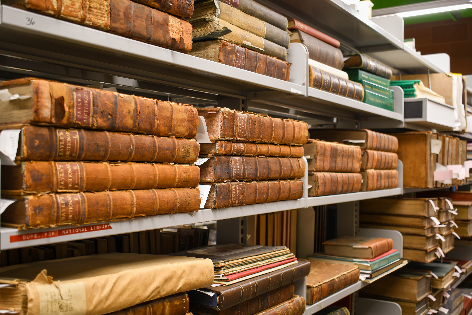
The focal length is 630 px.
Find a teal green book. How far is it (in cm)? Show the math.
Pixel: (360, 262)
Edges: (308, 258), (398, 259)
Size in the image = √((398 − 308)² + (259 − 258)²) = 90 px
Physical size ≈ 29.9 cm
Depth = focal length × physical size ÷ size in the image = 630 × 29.9 ÷ 90 = 209.3 cm
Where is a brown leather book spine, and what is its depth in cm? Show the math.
Pixel: (95, 176)
Edges: (4, 178), (198, 175)
Size in the image = √((198 − 4)² + (178 − 175)²) = 194 px
Physical size ≈ 36.6 cm
Depth = focal length × physical size ÷ size in the image = 630 × 36.6 ÷ 194 = 118.9 cm
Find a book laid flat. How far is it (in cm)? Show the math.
Pixel: (100, 146)
Edges: (0, 129), (198, 151)
Size in the image = √((198 − 0)² + (151 − 129)²) = 199 px
Physical size ≈ 38.1 cm
Depth = focal length × physical size ÷ size in the image = 630 × 38.1 ÷ 199 = 120.6 cm
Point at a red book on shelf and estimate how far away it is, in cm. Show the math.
Pixel: (313, 32)
Edges: (288, 21), (340, 44)
Size in the image = √((340 − 288)² + (44 − 21)²) = 57 px
Physical size ≈ 16.7 cm
Depth = focal length × physical size ÷ size in the image = 630 × 16.7 ÷ 57 = 184.6 cm
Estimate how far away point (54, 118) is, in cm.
113.4
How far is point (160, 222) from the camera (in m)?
1.290
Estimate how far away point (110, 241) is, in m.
1.470
